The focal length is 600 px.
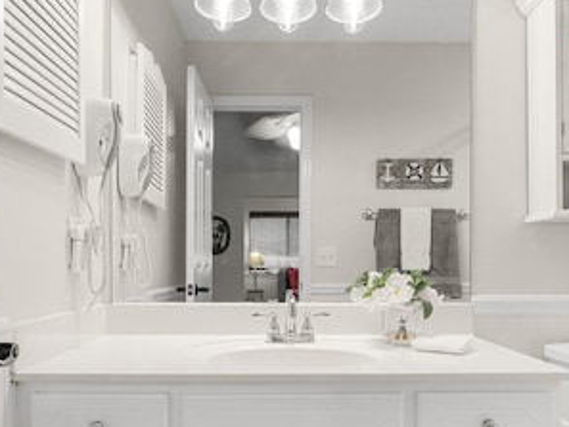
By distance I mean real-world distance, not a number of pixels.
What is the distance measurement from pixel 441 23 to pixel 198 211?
1.02m

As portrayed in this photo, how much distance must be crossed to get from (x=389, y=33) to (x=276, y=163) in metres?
0.57

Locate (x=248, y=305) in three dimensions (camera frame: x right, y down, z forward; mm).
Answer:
(-123, 313, 1982)

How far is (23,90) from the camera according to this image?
1.32 metres

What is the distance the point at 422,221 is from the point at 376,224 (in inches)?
6.1

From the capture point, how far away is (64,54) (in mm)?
1549

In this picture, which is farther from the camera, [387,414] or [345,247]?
[345,247]

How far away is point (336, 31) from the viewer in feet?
6.74

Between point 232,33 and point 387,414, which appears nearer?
point 387,414

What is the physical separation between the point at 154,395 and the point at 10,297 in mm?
380

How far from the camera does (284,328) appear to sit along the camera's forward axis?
1928 millimetres

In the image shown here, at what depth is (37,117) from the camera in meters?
1.35

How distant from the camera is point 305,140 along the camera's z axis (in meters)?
2.02

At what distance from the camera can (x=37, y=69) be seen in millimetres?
1387

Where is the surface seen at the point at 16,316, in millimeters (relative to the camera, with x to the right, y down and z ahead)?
(-597, 232, 1303)

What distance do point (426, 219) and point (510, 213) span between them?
0.29 meters

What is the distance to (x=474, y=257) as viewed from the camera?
202 centimetres

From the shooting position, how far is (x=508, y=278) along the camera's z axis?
2.01 m

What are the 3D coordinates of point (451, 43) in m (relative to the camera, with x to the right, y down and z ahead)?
(0.55, -0.56, 2.06)

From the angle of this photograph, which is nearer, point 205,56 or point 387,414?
point 387,414

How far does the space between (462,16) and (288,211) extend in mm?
870
